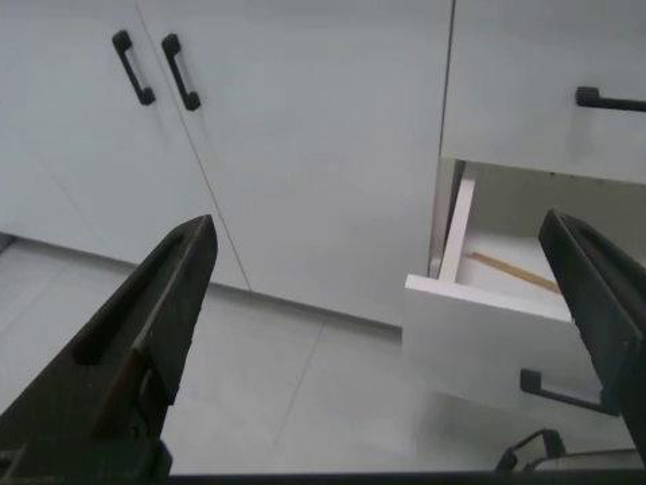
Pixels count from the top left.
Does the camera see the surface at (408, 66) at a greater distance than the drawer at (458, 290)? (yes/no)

Yes.

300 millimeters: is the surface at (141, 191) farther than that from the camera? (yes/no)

Yes.

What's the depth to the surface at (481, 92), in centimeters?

Around 48 centimeters.

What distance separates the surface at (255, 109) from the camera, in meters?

It's 0.61 meters away.

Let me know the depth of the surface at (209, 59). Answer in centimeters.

About 57 centimeters from the camera.

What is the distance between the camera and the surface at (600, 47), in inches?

Roughly 16 inches.

